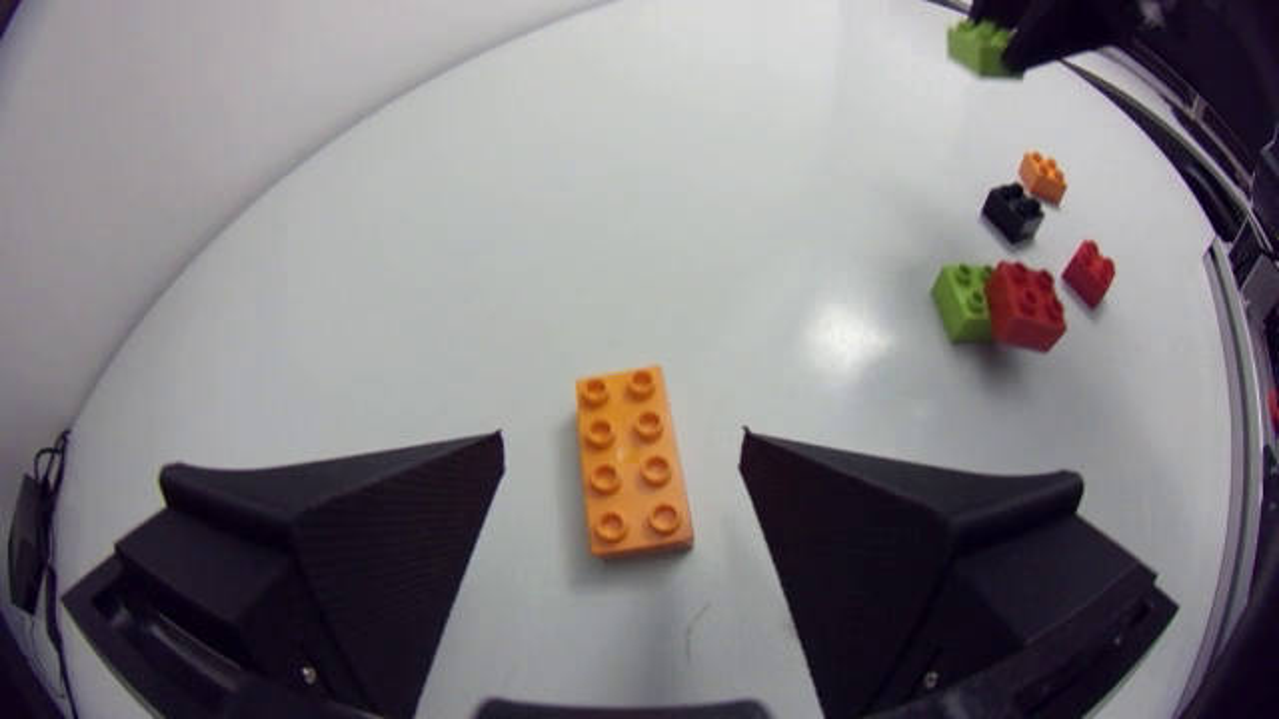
Which has the lower depth value, the lime-green square brick @ [962, 278] or the orange brick @ [632, 476]?
Answer: the orange brick
How wide does the orange brick @ [632, 476] measure? Round it.
Answer: 3cm
